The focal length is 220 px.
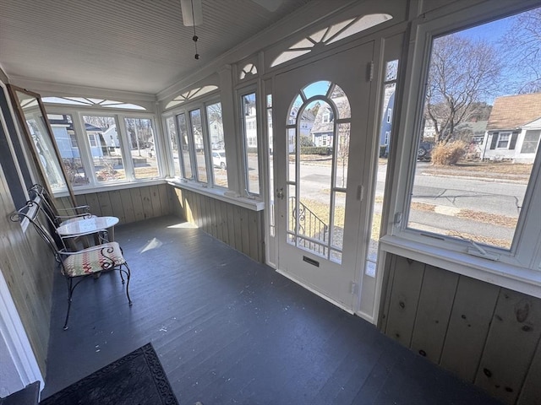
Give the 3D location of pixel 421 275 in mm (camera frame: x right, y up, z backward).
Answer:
(975, -473, -1429)

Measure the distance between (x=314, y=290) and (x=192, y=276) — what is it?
135 cm

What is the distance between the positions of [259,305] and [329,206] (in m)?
1.09

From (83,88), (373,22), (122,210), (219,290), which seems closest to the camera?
(373,22)

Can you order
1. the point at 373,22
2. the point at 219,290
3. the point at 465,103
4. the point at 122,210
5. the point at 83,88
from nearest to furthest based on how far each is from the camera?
1. the point at 465,103
2. the point at 373,22
3. the point at 219,290
4. the point at 83,88
5. the point at 122,210

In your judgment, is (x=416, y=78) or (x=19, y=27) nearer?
(x=416, y=78)

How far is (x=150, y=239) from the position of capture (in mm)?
3518

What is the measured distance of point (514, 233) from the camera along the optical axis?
1132 mm

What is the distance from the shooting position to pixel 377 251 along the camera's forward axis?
1647mm

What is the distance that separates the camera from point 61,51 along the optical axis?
7.50 feet

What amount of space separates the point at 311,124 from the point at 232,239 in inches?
75.6

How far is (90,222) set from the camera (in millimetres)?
2416

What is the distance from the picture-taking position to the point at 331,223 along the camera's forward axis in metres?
1.93

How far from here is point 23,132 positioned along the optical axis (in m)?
2.74

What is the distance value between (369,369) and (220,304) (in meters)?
1.27

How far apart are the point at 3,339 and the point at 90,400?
0.57 metres

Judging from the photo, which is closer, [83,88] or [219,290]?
[219,290]

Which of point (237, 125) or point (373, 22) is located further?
point (237, 125)

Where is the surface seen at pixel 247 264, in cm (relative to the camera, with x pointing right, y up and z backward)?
(-29, -76, -271)

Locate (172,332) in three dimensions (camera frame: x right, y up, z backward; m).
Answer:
(-0.77, -1.02, -1.74)

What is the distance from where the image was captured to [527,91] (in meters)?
1.01

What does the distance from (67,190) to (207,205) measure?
237 cm

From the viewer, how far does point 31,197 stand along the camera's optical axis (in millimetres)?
2398
